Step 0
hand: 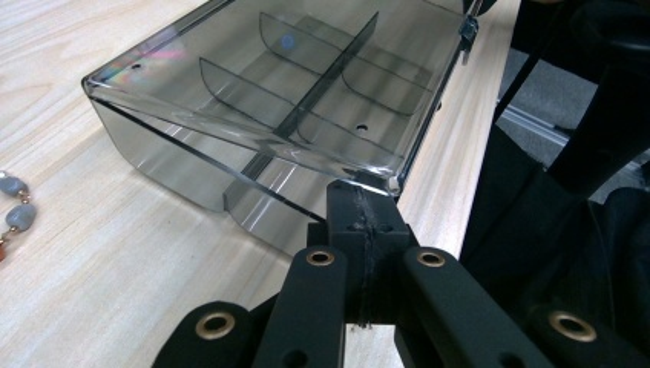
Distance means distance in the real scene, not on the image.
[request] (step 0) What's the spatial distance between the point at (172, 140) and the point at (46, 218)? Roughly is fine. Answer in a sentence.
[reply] A straight line from the point at (172, 140) to the point at (46, 218) would be 7 cm long.
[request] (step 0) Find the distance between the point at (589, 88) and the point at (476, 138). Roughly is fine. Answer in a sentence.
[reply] The straight-line distance between the point at (589, 88) and the point at (476, 138) is 181 cm.
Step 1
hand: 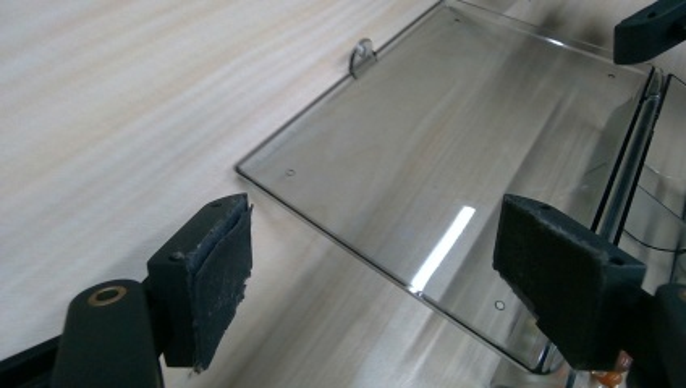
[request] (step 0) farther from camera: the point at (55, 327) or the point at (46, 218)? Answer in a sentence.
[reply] When the point at (55, 327) and the point at (46, 218) are compared by camera distance, the farther is the point at (46, 218).
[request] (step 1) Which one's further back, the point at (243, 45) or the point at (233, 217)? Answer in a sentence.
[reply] Comparing the point at (233, 217) and the point at (243, 45), the more distant object is the point at (243, 45).
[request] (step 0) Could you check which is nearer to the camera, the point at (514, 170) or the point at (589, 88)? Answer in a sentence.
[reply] Looking at the point at (514, 170) and the point at (589, 88), the camera sits closer to the point at (514, 170).
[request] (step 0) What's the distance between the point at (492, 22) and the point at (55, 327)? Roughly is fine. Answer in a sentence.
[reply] The segment joining the point at (492, 22) and the point at (55, 327) has a length of 39 cm.
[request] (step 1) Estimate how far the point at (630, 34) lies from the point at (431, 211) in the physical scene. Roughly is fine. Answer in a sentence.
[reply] The 3D distance between the point at (431, 211) and the point at (630, 34) comes to 11 cm.
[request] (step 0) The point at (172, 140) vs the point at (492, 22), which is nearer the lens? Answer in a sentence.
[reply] Out of the point at (172, 140) and the point at (492, 22), closest to the camera is the point at (172, 140).
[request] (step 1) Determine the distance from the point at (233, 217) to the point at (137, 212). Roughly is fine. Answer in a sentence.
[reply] distance from the point at (233, 217) to the point at (137, 212) is roughly 7 cm
